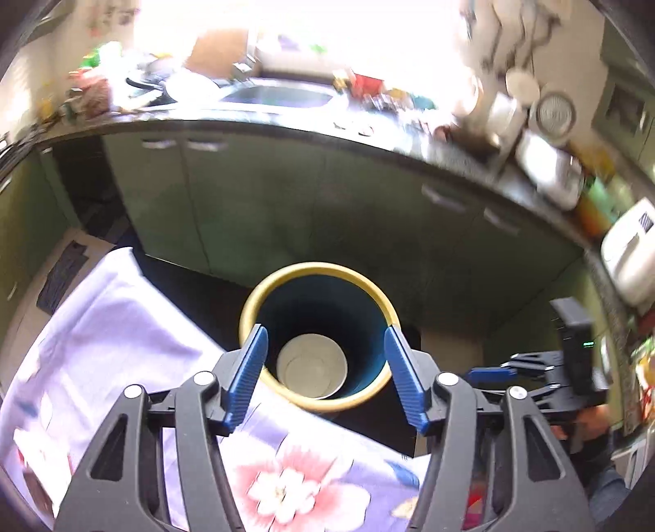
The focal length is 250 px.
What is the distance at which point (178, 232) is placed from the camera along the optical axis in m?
0.848

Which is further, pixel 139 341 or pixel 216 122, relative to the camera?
pixel 216 122

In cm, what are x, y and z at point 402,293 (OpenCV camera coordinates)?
(27.4, 9.1, 87.0)

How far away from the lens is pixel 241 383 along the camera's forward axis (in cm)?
7.9

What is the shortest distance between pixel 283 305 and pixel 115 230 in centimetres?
132.4

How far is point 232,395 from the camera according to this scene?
0.232ft

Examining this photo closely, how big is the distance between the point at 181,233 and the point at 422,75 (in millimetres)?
1143

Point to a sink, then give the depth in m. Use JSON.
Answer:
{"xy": [278, 96], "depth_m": 0.755}

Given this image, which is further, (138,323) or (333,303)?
(333,303)

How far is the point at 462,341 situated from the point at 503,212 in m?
0.798

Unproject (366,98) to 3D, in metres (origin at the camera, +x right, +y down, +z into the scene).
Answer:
(0.138, -0.576, 0.705)

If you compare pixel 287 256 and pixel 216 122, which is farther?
pixel 287 256

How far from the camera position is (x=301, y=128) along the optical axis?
47.8 centimetres

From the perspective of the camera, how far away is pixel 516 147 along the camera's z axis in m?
0.687

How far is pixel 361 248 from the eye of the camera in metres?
0.735

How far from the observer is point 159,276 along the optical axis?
101.8 centimetres

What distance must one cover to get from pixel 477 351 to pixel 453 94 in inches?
45.36

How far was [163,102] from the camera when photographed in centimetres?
56.6
